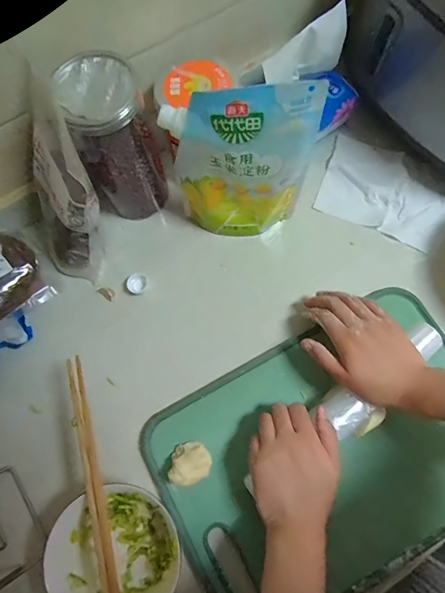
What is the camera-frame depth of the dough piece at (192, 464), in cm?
39.8
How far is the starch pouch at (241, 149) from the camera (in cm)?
39.9
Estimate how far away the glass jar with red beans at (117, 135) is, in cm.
43.0
